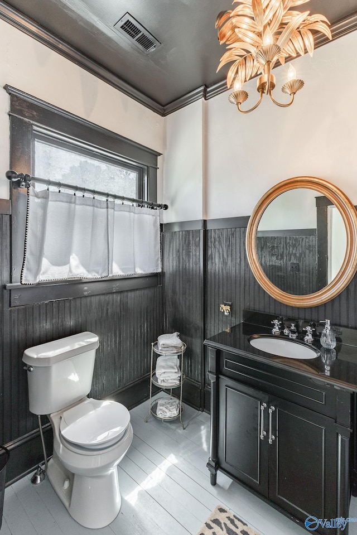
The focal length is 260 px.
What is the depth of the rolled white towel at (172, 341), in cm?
225.2
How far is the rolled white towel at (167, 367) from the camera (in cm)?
226.8
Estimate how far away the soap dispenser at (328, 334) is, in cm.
148.9
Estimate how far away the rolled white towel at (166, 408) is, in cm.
224.2
